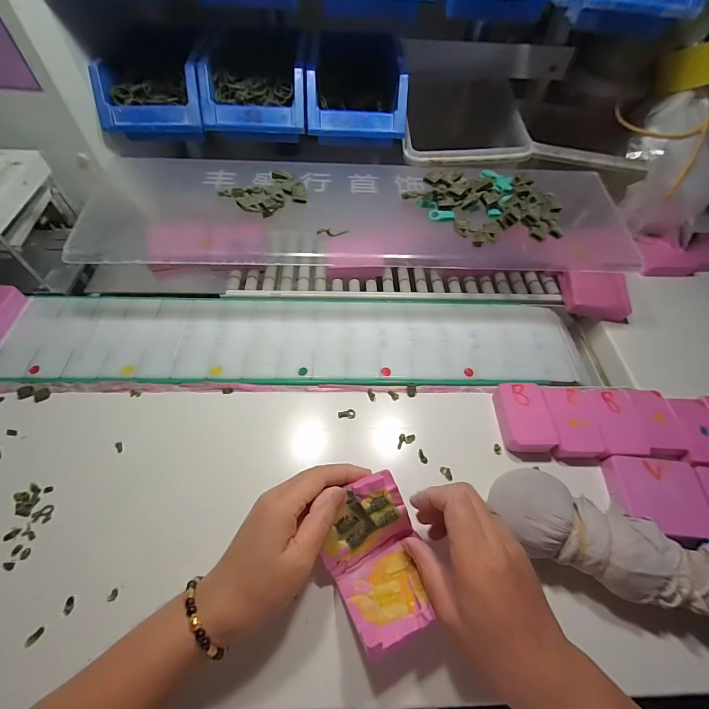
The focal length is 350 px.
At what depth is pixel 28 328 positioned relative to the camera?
1.327 feet

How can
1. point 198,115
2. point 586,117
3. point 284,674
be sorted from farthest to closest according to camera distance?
point 586,117, point 198,115, point 284,674

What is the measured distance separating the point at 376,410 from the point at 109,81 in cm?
51.0

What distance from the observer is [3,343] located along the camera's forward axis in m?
0.39

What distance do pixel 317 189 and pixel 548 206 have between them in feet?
0.89

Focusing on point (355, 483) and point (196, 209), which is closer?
point (355, 483)

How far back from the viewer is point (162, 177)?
52.4 cm

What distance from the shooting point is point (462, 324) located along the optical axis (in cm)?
43.6

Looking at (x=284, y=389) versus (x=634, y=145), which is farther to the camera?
(x=634, y=145)

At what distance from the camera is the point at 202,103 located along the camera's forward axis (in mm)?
422

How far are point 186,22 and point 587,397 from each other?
2.477 feet

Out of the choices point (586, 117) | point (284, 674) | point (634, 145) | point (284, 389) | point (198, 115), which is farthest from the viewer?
point (586, 117)

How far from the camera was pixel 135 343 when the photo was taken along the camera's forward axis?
1.305 ft

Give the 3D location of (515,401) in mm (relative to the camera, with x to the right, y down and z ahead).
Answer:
(169, 49, 367)

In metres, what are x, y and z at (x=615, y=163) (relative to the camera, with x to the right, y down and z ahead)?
(0.354, -0.258, 0.474)

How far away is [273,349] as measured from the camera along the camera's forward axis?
40.5 centimetres

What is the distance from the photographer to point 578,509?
0.29m

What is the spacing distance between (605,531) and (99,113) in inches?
26.90

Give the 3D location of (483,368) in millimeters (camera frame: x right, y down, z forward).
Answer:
(150, 16, 407)

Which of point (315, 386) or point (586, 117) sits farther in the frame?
point (586, 117)

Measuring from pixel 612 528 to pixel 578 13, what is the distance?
0.51m

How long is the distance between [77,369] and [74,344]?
0.03 m

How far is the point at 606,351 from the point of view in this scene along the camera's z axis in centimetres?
44.8
